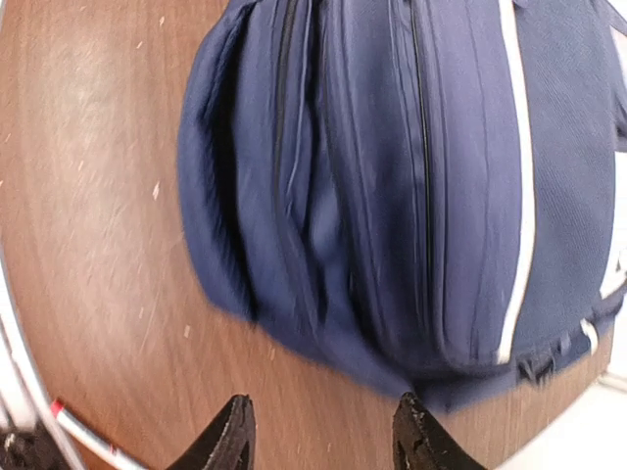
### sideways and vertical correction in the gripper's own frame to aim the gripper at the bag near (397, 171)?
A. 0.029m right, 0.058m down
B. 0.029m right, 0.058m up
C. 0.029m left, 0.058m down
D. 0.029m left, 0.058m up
B. 0.029m right, 0.058m up

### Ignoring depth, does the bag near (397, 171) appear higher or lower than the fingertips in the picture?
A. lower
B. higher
B. higher

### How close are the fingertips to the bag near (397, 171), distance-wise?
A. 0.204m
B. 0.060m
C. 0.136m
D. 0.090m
D. 0.090m

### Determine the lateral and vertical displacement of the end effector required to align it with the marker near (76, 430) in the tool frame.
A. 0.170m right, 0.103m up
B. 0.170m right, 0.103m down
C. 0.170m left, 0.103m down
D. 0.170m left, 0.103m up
C. 0.170m left, 0.103m down

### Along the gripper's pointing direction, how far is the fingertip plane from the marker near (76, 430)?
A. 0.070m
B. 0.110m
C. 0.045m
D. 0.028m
D. 0.028m

